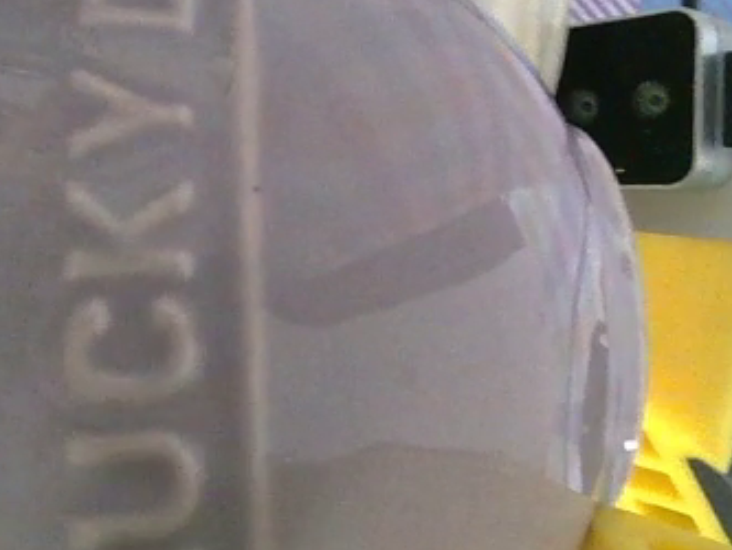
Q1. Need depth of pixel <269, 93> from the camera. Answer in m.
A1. 0.06 m.

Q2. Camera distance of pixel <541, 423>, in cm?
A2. 8 cm.

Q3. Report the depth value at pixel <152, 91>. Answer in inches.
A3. 2 in.

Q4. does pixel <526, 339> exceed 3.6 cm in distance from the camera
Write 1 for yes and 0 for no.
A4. 1

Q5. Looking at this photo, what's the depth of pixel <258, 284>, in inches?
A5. 2 in.

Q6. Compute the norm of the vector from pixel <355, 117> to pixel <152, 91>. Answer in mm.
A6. 16 mm.

